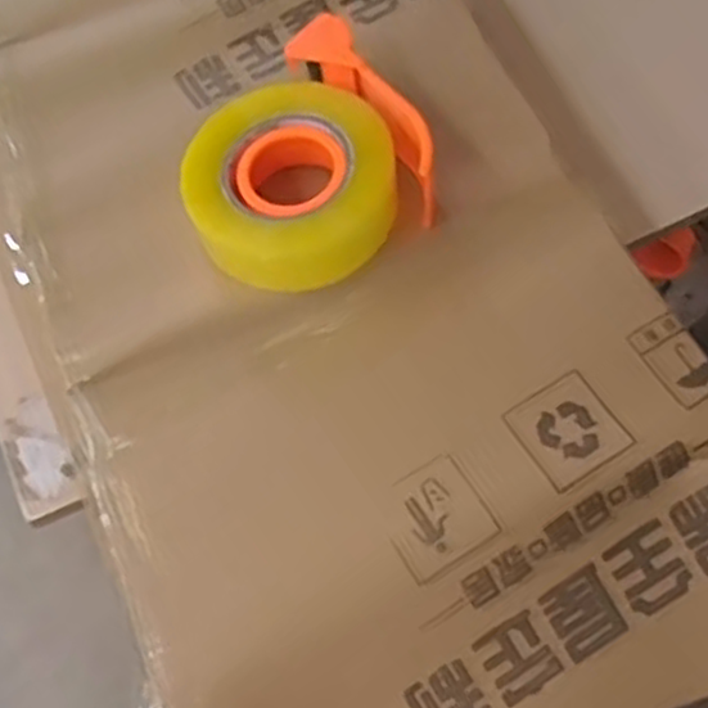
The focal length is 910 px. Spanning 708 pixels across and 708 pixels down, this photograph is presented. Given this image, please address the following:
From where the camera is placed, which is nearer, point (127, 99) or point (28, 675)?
point (127, 99)

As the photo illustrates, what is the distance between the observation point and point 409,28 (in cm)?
65.8

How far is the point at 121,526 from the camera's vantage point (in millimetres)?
541

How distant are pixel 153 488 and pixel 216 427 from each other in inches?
2.08

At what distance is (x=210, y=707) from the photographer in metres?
0.509

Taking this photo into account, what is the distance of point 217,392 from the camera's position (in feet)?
1.858

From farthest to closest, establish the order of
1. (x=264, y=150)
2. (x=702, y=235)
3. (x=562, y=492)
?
(x=702, y=235) > (x=264, y=150) > (x=562, y=492)

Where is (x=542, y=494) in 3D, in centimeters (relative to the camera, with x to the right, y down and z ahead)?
(10.8, 8.0, 52.8)

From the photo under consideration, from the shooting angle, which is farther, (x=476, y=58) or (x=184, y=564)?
(x=476, y=58)

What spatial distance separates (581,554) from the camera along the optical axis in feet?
1.764

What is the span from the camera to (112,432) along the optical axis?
1.834 feet

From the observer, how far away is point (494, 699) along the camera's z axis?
0.535m

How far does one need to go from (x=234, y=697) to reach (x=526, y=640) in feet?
0.562

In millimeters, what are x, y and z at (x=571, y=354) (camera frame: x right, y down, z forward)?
(133, 0, 564)

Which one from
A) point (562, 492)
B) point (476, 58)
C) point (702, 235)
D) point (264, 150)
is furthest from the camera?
point (702, 235)

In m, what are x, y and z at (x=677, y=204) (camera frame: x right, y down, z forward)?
(0.259, -0.119, 0.735)

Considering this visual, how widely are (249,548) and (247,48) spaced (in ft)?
1.208

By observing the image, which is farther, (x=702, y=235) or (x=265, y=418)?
(x=702, y=235)

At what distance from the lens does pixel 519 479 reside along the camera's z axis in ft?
1.741

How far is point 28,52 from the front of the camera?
684 millimetres

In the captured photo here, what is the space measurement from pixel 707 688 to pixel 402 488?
21.3 cm

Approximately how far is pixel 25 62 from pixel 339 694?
19.92 inches

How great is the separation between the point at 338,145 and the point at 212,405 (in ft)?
0.602
